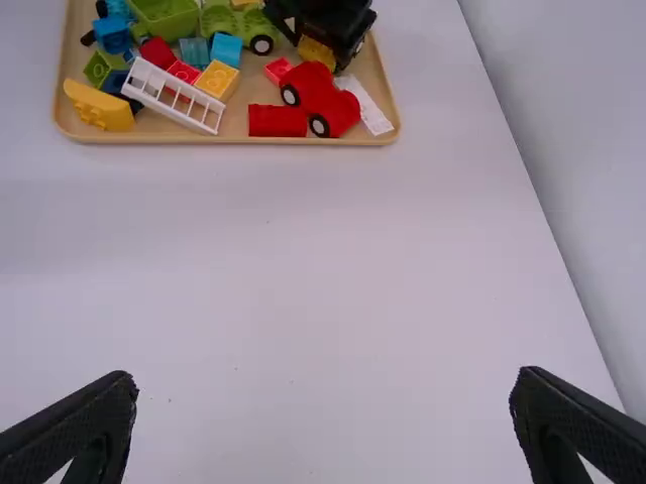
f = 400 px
Sweeping across the picture rightward, which of the red car or the yellow block @ (216, 80) gets touched last?
the red car
Which side of the red car needs a block so the yellow block @ (216, 80) can't slide sideways into it, right or left, from the camera's view?
left
If this photo were mirrored left to right, would the part of the tan tray @ (202, 138) end up on the right half?
yes
